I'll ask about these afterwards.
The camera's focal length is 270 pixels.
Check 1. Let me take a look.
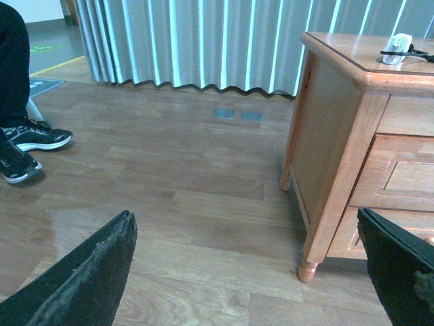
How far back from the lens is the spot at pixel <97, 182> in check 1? 39.4 inches
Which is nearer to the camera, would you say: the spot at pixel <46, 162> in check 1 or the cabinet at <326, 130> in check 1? The cabinet at <326, 130> in check 1
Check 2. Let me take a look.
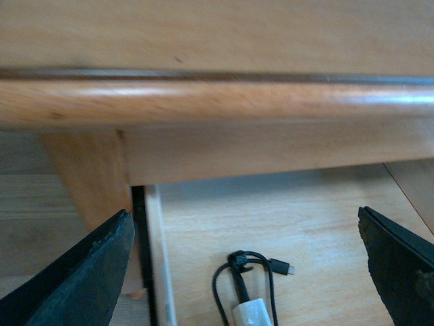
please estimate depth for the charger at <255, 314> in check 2 9.4 inches
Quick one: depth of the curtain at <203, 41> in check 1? 69.5 inches
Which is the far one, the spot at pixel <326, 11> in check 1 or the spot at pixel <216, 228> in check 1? The spot at pixel <326, 11> in check 1
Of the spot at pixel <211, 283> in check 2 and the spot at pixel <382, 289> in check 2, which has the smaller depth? The spot at pixel <382, 289> in check 2
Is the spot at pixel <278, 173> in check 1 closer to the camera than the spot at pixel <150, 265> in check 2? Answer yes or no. No
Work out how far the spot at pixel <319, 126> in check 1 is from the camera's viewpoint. 24.3 inches
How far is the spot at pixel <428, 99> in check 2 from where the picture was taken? 6.1 inches
